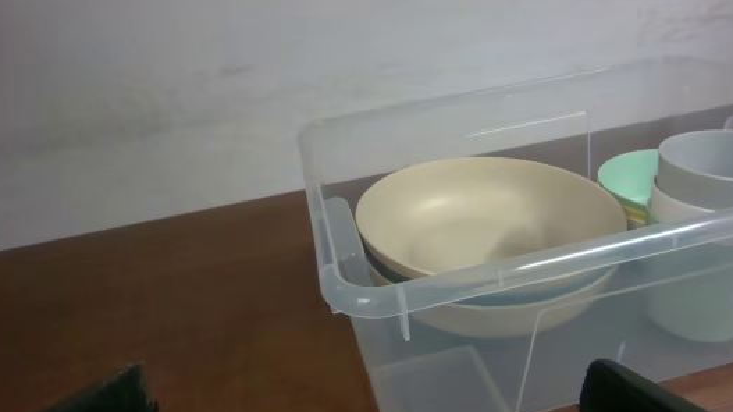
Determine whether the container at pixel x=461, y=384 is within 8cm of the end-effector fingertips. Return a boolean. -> false
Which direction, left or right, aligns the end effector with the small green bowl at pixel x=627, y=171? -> right
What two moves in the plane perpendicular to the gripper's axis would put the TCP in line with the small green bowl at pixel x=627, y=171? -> right 22.1cm; down 5.6cm
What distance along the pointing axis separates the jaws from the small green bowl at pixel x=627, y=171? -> 29.9cm
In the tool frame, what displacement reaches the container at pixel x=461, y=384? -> right 4.7cm; down 10.5cm; forward 10.4cm
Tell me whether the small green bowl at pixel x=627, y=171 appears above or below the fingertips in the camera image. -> above
